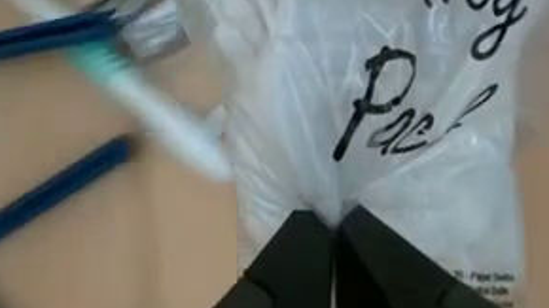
(1) What's the depth to point (x=485, y=57)?
Solution: 127 millimetres.
(2) Do you think point (x=226, y=199) or point (x=220, y=25) is closer to the camera?
Solution: Point (x=220, y=25).
(3) Do you think point (x=294, y=206) or point (x=159, y=95) is closer to the camera?
Solution: Point (x=294, y=206).
(4) Which is nearer to the camera, would you say: point (x=76, y=231) or point (x=491, y=68)?
Solution: Point (x=491, y=68).
